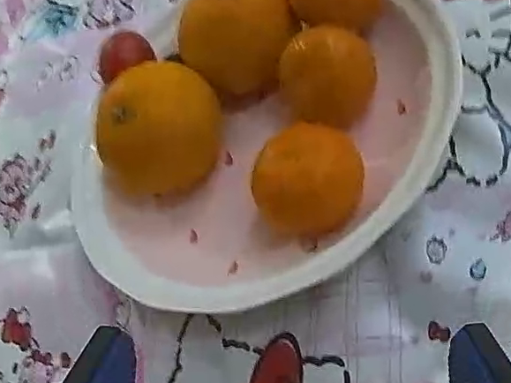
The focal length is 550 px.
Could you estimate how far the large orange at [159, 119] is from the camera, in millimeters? I'd say 229 millimeters.
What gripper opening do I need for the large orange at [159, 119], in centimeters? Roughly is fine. The large orange at [159, 119]: about 6 centimeters.
